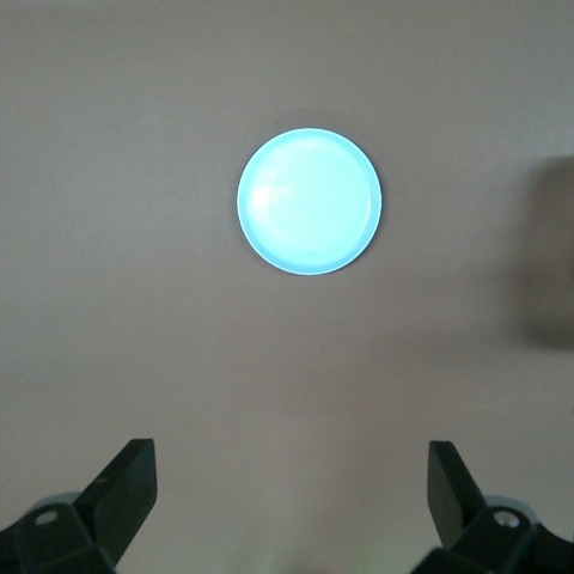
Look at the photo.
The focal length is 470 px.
Give me the width of the light blue plate, please. -> 7 inches
How far away does the light blue plate sit from the point where this was shot? -> 24 inches
